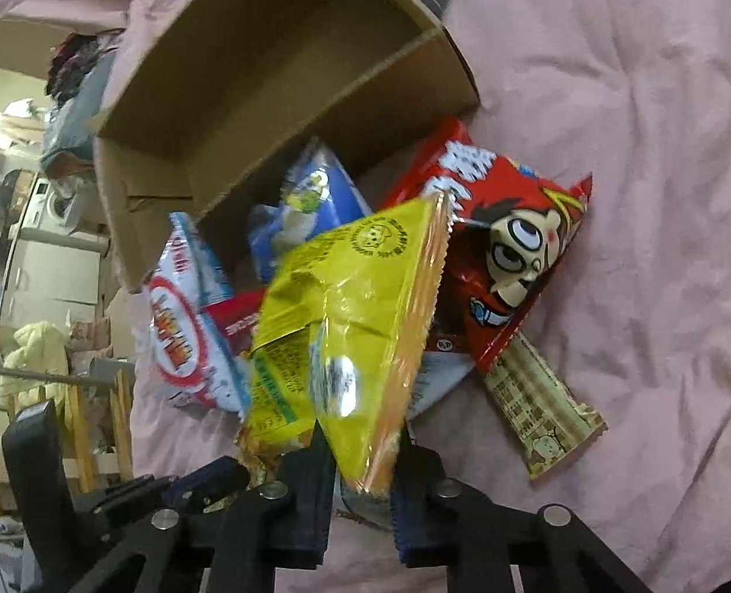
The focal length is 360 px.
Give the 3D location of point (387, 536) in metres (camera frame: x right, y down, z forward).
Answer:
(0.012, 0.123, 0.155)

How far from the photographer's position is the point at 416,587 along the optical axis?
0.13 meters

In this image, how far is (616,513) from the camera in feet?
0.33

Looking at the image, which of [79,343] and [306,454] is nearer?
[306,454]

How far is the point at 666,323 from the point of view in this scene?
11.0 cm

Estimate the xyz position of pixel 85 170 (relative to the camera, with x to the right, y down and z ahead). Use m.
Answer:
(-0.485, -0.237, 0.459)

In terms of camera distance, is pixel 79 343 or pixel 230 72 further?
pixel 79 343

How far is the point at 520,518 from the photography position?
6.4 cm

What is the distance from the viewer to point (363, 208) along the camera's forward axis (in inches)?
6.65

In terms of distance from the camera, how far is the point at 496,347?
5.48 inches

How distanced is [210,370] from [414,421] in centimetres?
10.6

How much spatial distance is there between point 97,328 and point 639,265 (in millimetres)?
2546

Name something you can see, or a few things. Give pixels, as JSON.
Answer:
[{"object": "rumpled pink sheet", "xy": [666, 177]}]

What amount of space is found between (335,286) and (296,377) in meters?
0.04

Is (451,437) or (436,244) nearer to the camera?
(436,244)

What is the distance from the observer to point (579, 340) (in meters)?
0.13

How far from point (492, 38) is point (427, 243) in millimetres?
204

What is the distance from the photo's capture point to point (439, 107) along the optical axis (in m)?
0.17
